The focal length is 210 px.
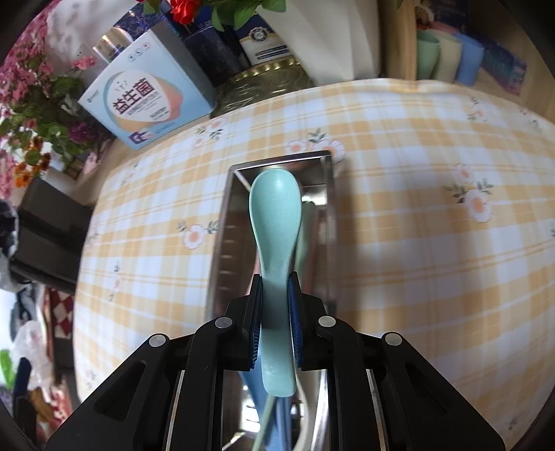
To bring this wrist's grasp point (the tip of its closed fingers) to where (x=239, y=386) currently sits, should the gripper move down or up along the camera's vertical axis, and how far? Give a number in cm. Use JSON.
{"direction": "down", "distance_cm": 10.3}

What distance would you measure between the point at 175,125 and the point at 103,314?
41.0 centimetres

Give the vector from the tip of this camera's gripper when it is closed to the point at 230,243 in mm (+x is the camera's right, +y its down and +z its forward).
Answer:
(-38, -26, 51)

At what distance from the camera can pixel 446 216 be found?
14.9 cm

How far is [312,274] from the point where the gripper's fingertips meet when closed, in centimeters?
5.2

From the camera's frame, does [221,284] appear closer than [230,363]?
No

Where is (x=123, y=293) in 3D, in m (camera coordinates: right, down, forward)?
(-0.217, 0.092, 0.245)

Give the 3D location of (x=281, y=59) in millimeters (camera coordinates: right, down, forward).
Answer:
(19, -402, 389)

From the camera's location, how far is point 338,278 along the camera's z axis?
0.546ft

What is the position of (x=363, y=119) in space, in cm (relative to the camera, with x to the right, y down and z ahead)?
(10.8, -13.4, 21.8)

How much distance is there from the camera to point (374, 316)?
145 millimetres

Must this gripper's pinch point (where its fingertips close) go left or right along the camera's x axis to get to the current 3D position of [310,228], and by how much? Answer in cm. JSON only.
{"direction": "right", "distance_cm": 3.1}

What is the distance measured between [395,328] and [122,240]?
380 millimetres

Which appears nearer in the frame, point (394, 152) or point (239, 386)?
point (239, 386)

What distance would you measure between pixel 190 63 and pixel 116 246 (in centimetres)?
37.0

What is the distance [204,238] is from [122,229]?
0.197m

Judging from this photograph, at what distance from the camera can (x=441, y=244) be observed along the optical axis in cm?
14.4

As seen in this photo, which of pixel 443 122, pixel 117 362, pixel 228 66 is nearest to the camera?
pixel 443 122

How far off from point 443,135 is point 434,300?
0.190m

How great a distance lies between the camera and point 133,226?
0.289 metres

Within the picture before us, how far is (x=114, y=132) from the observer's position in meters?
0.391

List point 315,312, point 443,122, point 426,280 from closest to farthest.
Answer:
point 315,312 → point 426,280 → point 443,122

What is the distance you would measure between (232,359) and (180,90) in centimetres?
44.6

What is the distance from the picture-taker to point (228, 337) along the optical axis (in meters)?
0.072

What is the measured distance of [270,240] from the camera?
13.3cm

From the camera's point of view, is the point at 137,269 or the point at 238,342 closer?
the point at 238,342

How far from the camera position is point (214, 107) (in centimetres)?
38.2
